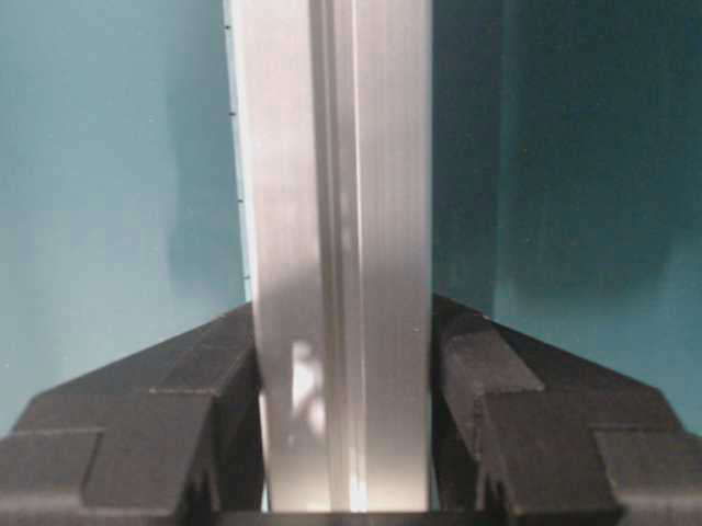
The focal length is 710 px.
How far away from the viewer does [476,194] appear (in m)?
0.165

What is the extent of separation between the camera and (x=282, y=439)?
4.69 inches

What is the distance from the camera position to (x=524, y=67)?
0.514 feet

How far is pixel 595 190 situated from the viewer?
165 mm

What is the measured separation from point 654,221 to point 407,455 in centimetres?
8.8

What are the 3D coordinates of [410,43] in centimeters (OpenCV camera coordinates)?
(1.0, -3.5, 10.7)

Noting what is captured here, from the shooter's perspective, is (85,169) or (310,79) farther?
(85,169)

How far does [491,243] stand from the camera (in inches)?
6.66

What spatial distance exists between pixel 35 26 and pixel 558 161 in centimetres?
12.0

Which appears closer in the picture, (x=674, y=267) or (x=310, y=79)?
(x=310, y=79)

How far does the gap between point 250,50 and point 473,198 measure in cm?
7.5

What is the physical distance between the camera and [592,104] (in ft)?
0.521

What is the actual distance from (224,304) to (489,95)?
0.079m

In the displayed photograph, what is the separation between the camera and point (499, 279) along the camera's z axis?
6.77 inches

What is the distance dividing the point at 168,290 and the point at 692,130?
0.127 m

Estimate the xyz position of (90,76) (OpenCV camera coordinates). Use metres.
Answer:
(-0.057, -0.044, 0.158)

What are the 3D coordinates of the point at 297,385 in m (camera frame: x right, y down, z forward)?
(-0.008, 0.018, 0.117)

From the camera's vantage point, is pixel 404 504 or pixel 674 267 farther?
pixel 674 267

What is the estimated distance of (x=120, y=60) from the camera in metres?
0.157

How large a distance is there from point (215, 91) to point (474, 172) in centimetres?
6.1

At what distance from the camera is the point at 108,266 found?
6.76 inches
